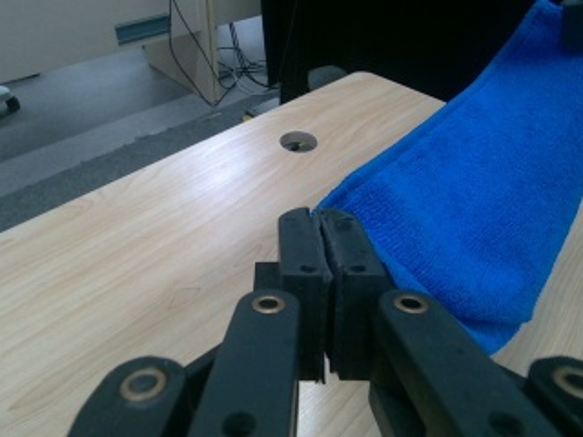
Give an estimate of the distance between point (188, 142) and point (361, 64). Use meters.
~0.722 m
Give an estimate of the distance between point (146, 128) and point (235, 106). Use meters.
~0.403 m
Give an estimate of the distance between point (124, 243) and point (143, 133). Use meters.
~1.298 m
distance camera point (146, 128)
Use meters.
~1.577 m
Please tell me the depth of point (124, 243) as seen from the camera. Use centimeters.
~37.7 cm
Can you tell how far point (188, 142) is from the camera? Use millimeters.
~1517 mm
